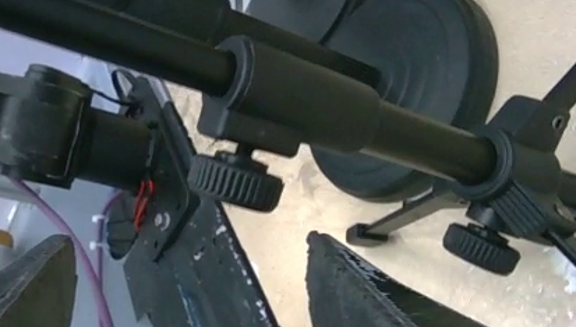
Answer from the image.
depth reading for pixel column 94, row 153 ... 470 mm
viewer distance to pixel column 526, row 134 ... 183 mm
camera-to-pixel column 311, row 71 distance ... 147 mm
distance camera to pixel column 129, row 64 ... 130 mm
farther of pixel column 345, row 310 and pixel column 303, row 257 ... pixel column 303, row 257
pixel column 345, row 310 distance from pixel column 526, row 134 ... 96 mm
